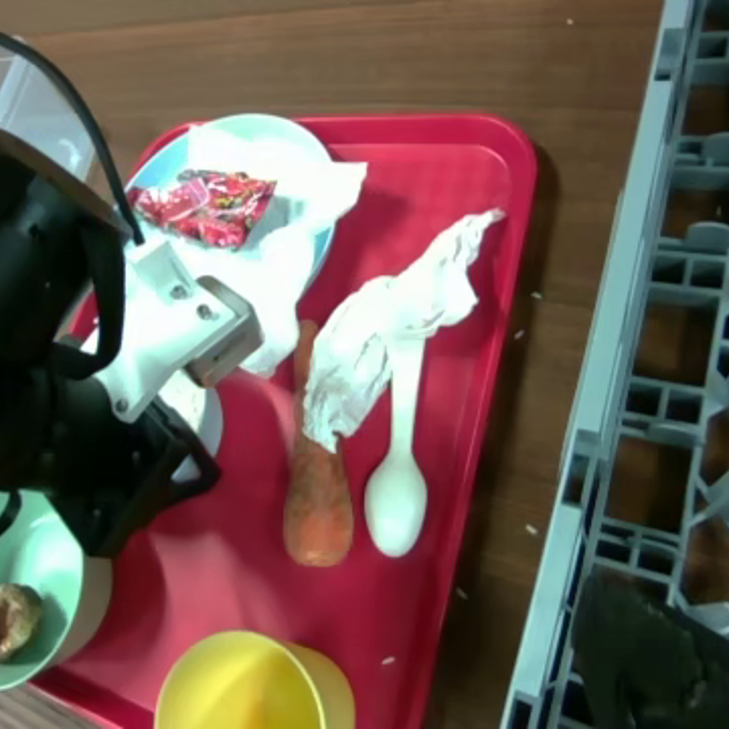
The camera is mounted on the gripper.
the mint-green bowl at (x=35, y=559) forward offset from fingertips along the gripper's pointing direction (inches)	10
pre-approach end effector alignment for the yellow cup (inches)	1 to the left / 8 down
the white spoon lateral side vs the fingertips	right
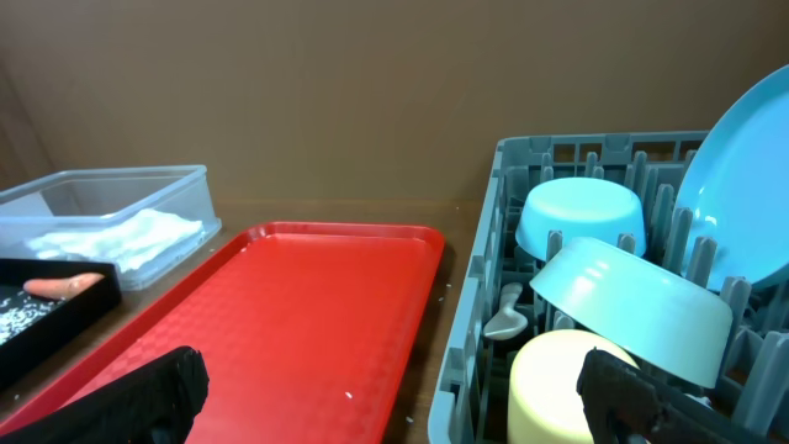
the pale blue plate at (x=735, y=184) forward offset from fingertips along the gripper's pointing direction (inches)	11
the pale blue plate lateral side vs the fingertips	right
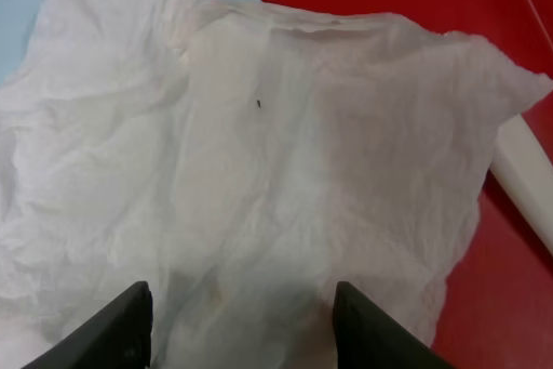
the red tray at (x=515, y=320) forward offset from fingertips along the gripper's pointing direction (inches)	1
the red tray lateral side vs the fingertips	right
